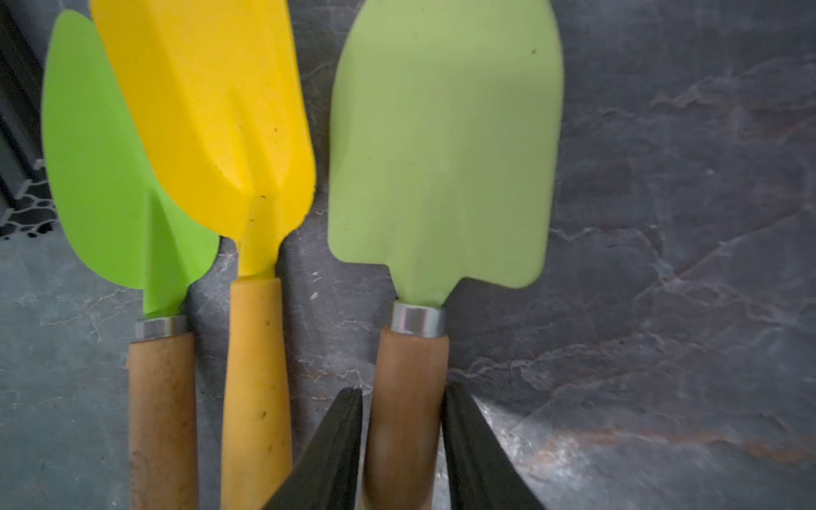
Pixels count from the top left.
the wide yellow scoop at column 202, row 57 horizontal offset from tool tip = 7.1 cm to the left
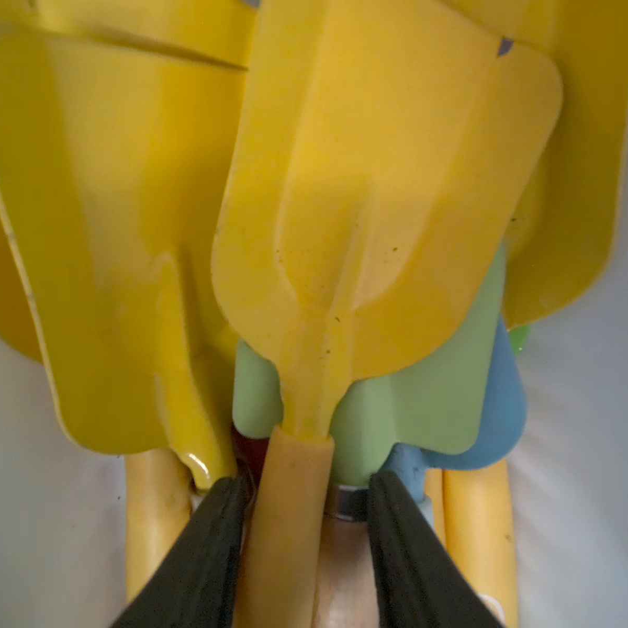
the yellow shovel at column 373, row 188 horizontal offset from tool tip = 1.5 cm to the right
